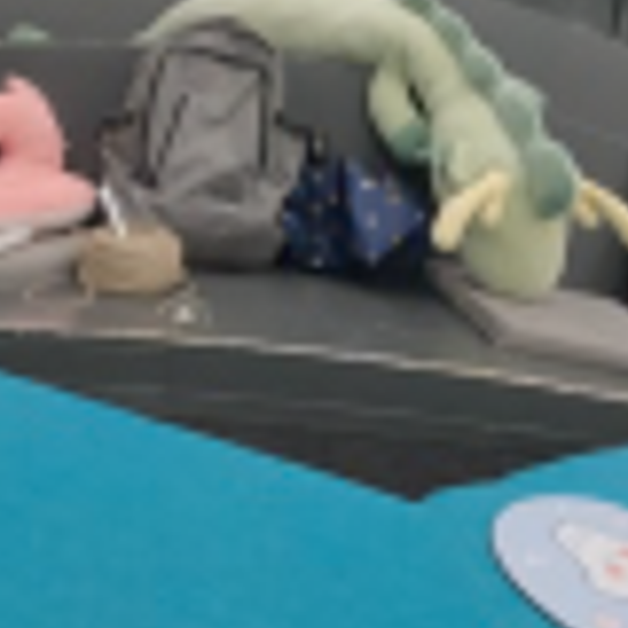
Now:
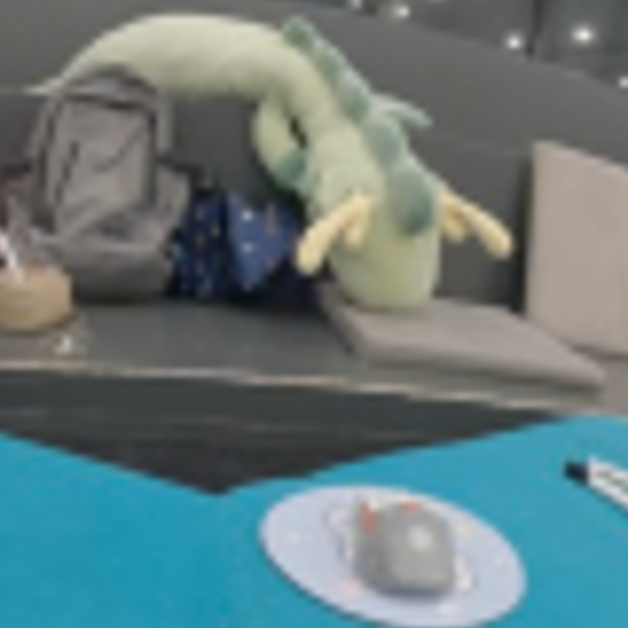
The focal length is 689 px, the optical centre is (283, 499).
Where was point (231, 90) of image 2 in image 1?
[345, 52]
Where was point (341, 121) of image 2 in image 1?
[469, 93]
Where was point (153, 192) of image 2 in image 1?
[264, 154]
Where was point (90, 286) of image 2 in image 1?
[198, 251]
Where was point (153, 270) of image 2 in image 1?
[264, 238]
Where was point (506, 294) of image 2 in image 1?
[619, 287]
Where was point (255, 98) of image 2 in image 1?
[371, 62]
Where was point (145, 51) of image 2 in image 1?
[252, 4]
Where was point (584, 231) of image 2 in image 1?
out of view
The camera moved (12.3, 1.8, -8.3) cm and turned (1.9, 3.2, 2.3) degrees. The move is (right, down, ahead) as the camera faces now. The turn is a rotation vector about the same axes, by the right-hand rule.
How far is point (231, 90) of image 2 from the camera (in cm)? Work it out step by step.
Same point in image 1: (345, 52)
Lens distortion: too large to triangulate
Estimated depth: about 118.5 cm
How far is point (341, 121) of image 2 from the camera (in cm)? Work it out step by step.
Same point in image 1: (469, 93)
Lens distortion: too large to triangulate
Estimated depth: about 111.1 cm
